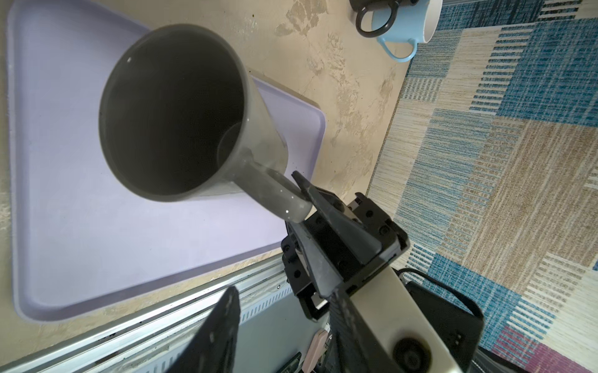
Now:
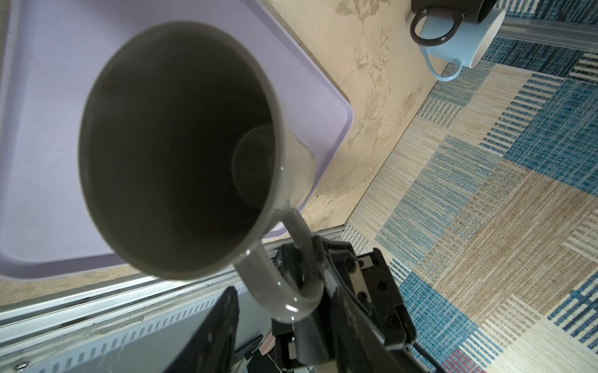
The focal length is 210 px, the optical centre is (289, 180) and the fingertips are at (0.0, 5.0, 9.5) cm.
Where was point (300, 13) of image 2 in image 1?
[242, 47]
